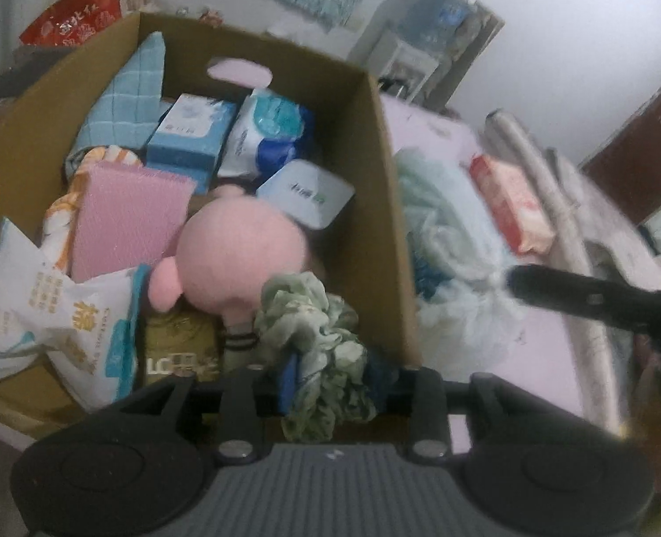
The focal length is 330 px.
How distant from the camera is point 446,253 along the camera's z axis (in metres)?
0.246

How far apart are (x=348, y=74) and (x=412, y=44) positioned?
141.3cm

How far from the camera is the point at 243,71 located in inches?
12.78

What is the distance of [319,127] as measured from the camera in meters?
0.376

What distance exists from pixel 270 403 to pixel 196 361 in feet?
0.412

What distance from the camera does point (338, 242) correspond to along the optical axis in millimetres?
261

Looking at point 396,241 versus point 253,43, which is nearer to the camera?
point 396,241

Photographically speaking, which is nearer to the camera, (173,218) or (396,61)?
(173,218)

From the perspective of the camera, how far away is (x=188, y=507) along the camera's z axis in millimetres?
41

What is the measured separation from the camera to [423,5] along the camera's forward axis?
117.6 centimetres

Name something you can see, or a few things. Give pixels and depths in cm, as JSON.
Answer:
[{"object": "white snack bag", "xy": [57, 324], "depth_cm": 14.0}, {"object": "open brown cardboard box", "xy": [374, 161], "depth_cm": 24.7}, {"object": "round pink plush toy", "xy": [242, 253], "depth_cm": 20.4}, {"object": "crumpled white plastic bag", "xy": [458, 275], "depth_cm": 24.6}]

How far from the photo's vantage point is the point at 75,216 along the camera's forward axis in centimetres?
19.2

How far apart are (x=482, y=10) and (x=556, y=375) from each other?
5.686 feet

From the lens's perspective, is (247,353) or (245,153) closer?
(247,353)

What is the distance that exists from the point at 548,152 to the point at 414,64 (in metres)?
1.032

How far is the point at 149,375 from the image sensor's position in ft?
0.593

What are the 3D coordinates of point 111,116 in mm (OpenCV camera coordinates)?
(-207, -144, 236)

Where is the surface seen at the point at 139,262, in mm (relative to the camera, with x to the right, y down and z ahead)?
(-131, -5, 199)
